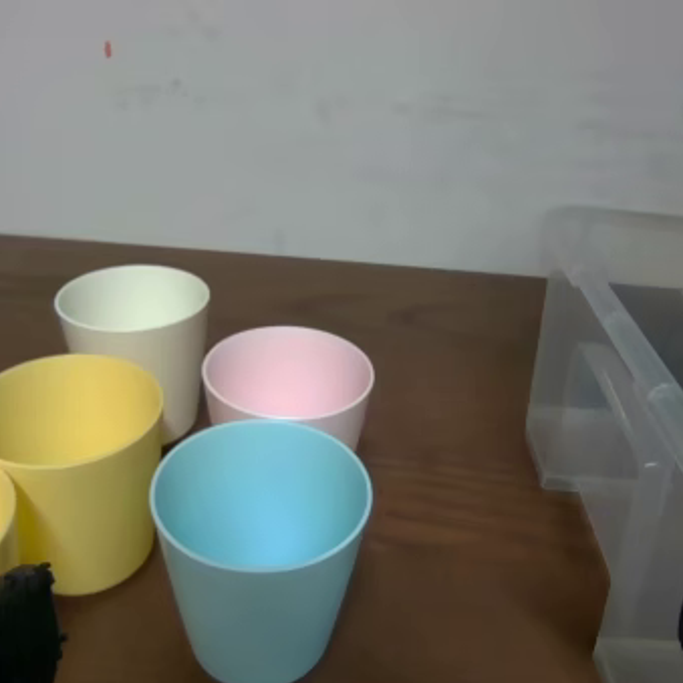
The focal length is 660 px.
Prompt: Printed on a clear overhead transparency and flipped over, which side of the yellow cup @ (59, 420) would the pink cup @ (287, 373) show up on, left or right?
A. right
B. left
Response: B.

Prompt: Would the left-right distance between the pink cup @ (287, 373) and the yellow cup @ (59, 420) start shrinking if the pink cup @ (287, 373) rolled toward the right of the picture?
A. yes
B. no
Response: B.

